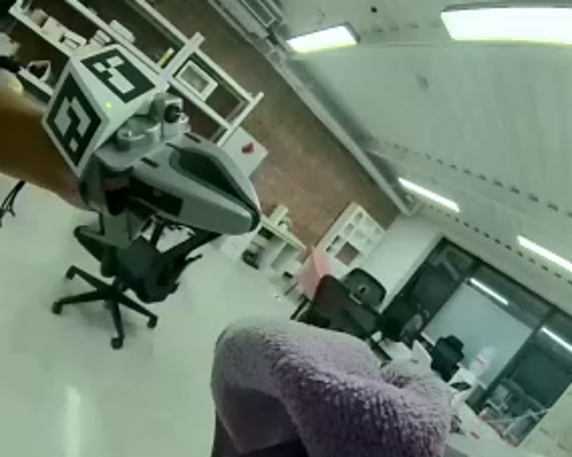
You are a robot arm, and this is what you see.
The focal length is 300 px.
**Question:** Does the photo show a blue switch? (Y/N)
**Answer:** N

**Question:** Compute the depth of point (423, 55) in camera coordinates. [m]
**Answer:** 2.38 m or so.

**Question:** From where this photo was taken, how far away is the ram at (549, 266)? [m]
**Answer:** No ram in view, so I can't say.

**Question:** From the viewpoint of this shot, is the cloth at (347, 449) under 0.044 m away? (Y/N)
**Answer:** N

